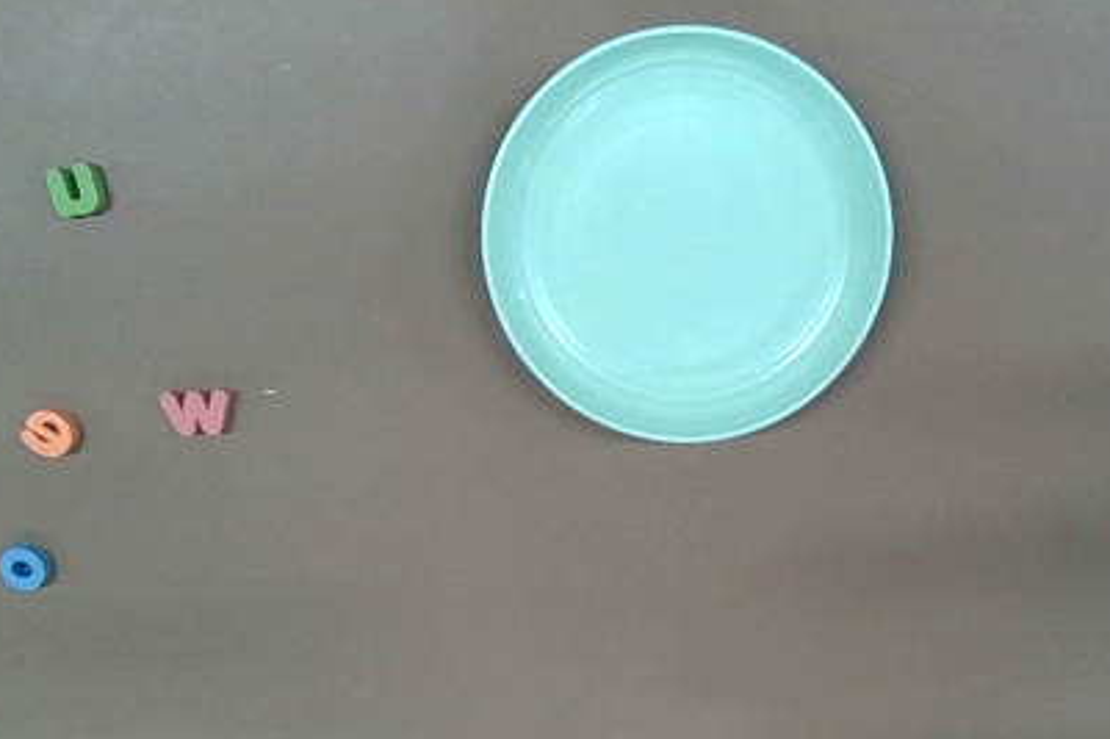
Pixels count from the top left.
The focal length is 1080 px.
Q: 6 inches of clearance, enough for the blue plate?
A: no
Q: From this vantage point, how far off is the blue plate? I need it in inches. Number only.
A: 21.1
